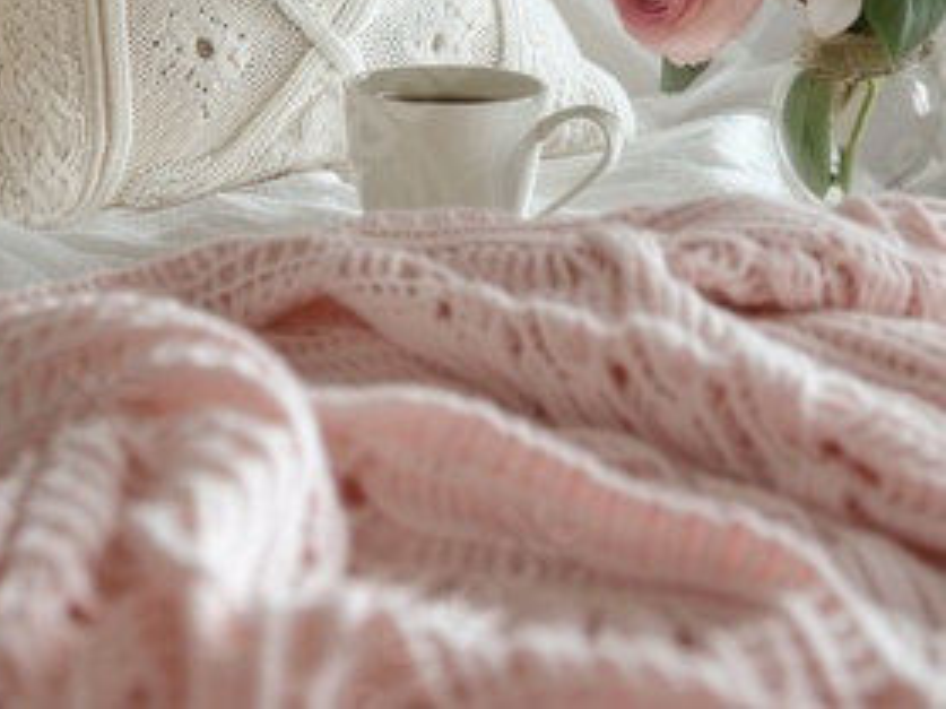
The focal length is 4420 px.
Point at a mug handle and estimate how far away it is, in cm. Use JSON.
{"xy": [595, 167], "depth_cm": 180.4}
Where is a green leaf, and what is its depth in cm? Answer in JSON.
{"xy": [812, 130], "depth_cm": 180.6}
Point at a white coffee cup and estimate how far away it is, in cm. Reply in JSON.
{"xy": [462, 137], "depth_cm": 175.4}
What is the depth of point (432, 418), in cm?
141.7
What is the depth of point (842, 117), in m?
1.83
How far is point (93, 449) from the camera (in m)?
1.37
